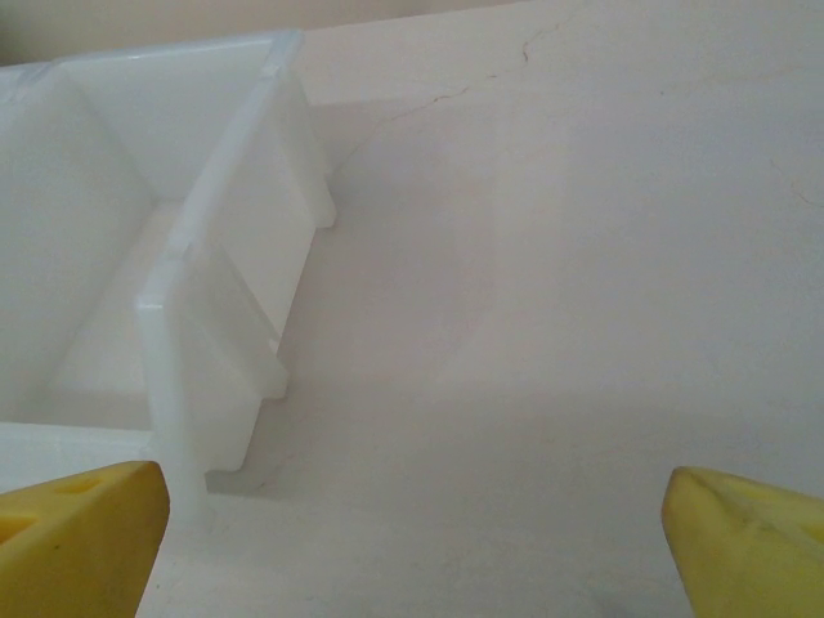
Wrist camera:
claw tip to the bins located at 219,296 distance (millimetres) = 83
